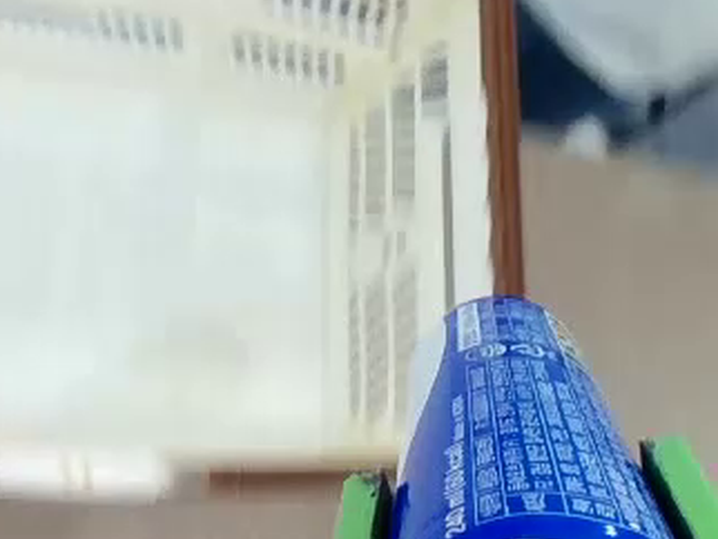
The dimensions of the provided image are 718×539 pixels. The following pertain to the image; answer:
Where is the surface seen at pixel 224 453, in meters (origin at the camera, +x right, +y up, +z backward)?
(-0.086, -0.113, -0.490)

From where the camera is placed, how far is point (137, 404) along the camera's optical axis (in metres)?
0.474

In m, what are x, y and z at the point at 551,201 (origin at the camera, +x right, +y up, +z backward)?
(0.156, 0.056, -0.640)

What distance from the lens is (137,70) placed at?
50.4cm

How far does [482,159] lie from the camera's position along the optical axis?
40.3 cm

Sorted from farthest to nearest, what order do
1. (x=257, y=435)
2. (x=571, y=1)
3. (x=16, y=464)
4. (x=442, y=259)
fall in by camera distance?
(x=571, y=1), (x=257, y=435), (x=442, y=259), (x=16, y=464)

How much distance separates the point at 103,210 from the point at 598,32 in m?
0.408

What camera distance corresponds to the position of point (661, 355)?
2.222 ft

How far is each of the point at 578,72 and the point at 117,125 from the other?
41.2cm

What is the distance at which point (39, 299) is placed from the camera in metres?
0.460

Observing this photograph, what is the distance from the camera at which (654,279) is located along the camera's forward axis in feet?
2.254

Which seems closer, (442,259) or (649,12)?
(442,259)

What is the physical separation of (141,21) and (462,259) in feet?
0.759

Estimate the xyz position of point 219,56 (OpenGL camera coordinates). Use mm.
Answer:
(-91, 133, -494)

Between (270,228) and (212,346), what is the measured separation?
0.087 meters

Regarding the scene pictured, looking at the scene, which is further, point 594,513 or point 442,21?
point 442,21

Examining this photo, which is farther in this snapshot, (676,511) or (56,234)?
(56,234)

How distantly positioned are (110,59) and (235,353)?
0.668 feet

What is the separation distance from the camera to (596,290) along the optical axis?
25.61 inches

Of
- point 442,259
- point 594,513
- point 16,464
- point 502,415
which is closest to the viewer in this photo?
point 594,513

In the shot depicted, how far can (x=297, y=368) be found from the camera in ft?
1.711

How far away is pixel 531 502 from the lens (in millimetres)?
104

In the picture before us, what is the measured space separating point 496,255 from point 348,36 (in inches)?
6.53
